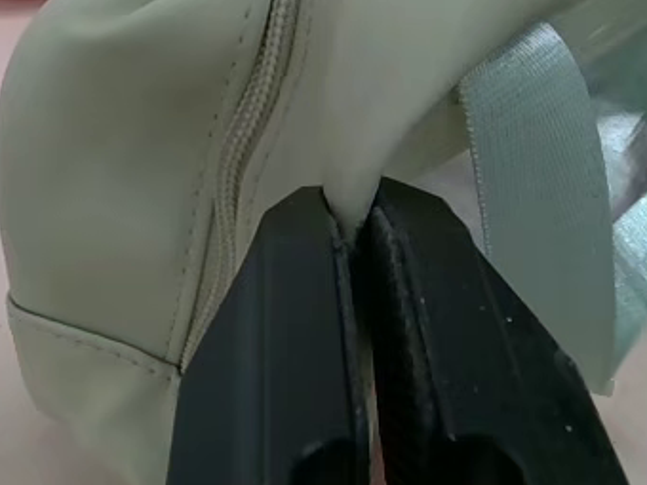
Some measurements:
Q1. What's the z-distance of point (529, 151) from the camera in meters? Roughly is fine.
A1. I'd estimate 0.11 m.

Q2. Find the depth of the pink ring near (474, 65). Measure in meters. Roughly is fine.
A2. I'd need a view that shows the pink ring, and this one doesn't.

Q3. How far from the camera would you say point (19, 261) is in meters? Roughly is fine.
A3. Depth: 0.14 m.

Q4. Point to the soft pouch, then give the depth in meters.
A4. (244, 92), 0.11 m

